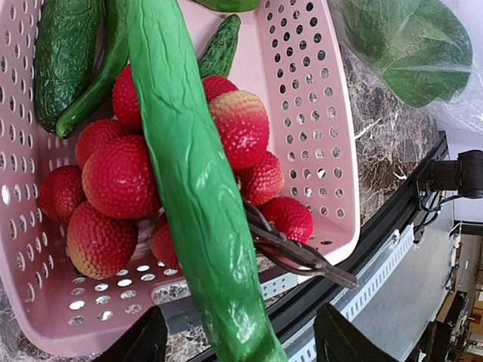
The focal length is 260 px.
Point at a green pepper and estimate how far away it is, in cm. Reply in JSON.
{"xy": [197, 184], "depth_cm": 8.5}
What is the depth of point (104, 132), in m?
0.12
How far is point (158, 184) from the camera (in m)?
0.09
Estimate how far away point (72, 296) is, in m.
0.11
